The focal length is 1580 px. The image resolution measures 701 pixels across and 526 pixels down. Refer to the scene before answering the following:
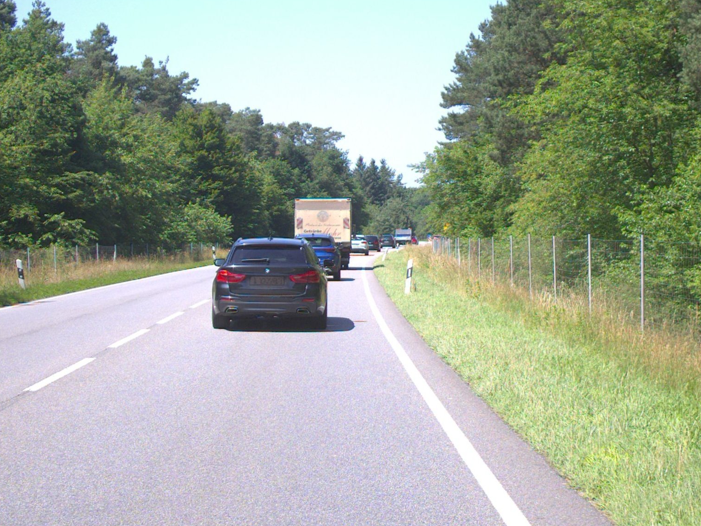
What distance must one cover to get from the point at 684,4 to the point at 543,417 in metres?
28.4

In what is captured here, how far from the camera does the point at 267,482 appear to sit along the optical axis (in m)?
9.69

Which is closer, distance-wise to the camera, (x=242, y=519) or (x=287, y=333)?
(x=242, y=519)

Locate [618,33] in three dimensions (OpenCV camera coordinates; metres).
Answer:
(7.45, -6.34, 44.06)

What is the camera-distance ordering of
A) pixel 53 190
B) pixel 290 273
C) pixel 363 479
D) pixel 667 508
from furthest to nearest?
1. pixel 53 190
2. pixel 290 273
3. pixel 363 479
4. pixel 667 508

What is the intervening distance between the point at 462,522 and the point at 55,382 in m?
8.49

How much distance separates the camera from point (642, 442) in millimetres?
10738

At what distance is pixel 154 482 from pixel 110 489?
0.37m

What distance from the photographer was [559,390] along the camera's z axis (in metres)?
14.3

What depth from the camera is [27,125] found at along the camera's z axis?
252 ft

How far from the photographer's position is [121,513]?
28.4 feet

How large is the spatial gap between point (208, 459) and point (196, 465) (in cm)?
18

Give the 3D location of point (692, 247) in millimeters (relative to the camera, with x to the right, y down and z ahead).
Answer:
(6722, -305, 31171)

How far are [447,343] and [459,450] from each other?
34.9 ft

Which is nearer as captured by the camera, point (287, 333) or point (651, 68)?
point (287, 333)

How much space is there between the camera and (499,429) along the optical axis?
41.1 ft

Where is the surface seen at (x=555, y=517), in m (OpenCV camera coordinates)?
(1.11, 1.37, 8.61)

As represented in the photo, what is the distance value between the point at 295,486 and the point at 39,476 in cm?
162

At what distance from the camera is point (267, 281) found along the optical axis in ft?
80.0

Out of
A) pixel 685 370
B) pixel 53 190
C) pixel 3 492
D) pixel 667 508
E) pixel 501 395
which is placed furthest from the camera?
pixel 53 190

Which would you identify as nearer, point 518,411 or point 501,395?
point 518,411

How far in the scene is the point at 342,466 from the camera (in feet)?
34.2

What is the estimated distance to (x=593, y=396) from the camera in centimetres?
1378
